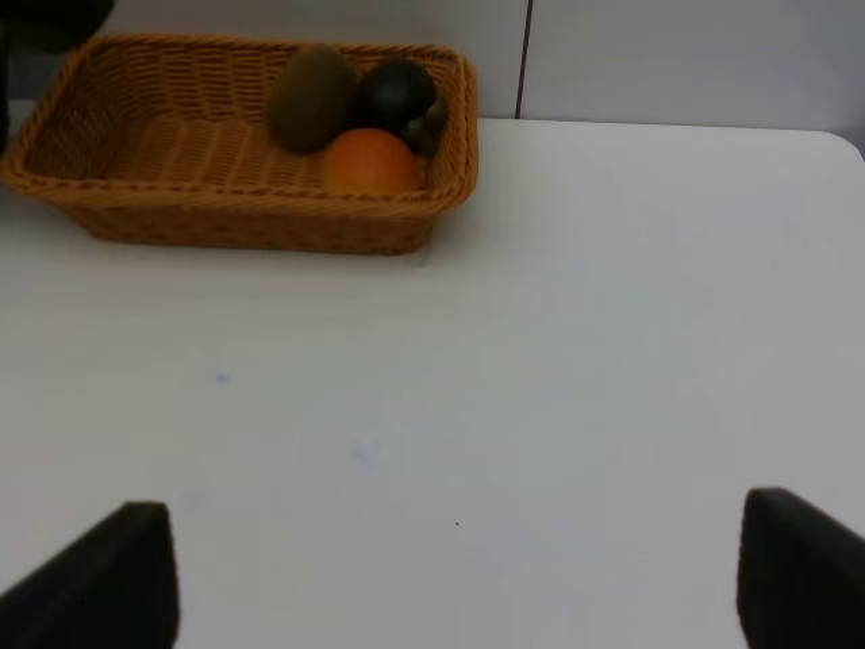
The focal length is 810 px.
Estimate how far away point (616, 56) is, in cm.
69.8
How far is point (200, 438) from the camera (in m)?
0.49
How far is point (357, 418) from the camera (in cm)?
50.5
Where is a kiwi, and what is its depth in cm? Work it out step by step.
Pixel: (307, 108)
Edges: (293, 151), (328, 46)
Size in pixels = sqrt((328 - 293)^2 + (151 - 46)^2) = 111 px
Actual size ≈ 8.8 cm
Distance = focal length * actual size / size in pixels = 810 * 8.8 / 111 = 64.2 cm
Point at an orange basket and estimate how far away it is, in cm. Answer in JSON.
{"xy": [149, 142], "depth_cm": 70.0}
